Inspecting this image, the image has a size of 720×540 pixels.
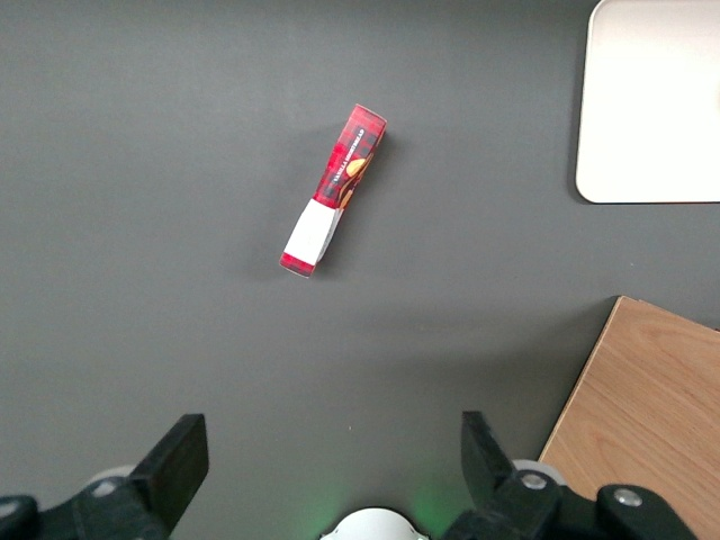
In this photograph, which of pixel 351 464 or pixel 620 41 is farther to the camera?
pixel 351 464

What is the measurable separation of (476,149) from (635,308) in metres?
0.306

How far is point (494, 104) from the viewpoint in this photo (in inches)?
23.25

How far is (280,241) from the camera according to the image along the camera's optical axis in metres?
0.626

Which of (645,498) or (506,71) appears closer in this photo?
(645,498)

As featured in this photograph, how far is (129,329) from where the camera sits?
2.136ft

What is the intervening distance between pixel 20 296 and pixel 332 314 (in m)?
0.462

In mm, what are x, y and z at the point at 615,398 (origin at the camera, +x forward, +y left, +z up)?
(558, -325, -158)

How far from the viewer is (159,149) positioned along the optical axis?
0.601 metres

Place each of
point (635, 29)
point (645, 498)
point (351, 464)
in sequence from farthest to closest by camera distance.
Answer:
point (351, 464)
point (635, 29)
point (645, 498)

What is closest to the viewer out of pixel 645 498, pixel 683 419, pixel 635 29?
pixel 645 498

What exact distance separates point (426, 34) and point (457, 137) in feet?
0.457

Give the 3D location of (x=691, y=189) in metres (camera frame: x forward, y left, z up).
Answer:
(0.611, -0.463, 0.122)

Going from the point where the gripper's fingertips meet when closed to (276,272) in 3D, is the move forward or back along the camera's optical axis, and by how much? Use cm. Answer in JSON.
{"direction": "forward", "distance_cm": 47.1}

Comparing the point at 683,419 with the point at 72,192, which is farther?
the point at 72,192

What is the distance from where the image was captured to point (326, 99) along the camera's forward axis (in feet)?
1.933

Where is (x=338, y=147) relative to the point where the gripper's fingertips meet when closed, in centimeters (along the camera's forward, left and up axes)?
(34.2, 1.7, 20.1)

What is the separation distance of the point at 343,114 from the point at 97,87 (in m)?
0.334

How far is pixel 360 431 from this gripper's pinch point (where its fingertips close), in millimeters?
552

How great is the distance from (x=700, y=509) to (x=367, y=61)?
0.619m

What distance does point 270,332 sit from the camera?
652 millimetres

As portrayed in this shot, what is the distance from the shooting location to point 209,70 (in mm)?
582

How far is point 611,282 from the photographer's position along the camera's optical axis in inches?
25.07

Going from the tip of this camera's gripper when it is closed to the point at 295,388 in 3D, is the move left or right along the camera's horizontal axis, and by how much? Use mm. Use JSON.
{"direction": "left", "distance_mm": 92}

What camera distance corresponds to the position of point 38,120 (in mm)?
593

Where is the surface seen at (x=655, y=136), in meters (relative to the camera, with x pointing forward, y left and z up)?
(0.598, -0.403, 0.192)

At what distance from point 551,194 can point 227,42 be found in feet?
1.599
